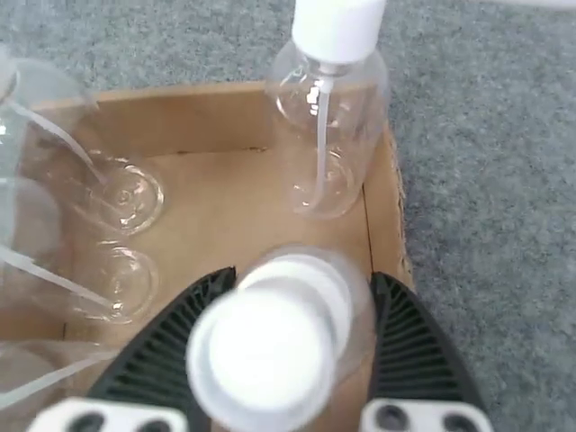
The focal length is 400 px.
Range to the spot at [166, 226]? -> 23.1 cm
Can you tell how far the cardboard box at [208, 118] is from the camera? -> 21.6 cm
Find the distance between the spot at [270, 195] and the camera. -> 23.7 cm
